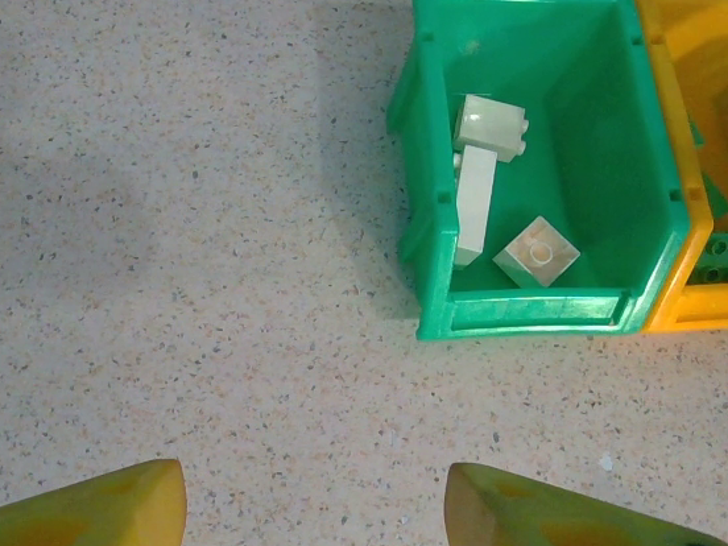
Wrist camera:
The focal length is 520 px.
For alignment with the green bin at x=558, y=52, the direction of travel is right.
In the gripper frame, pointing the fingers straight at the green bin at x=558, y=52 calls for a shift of 0.15 metres right and 0.07 metres up.
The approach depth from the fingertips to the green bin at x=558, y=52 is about 0.28 metres.
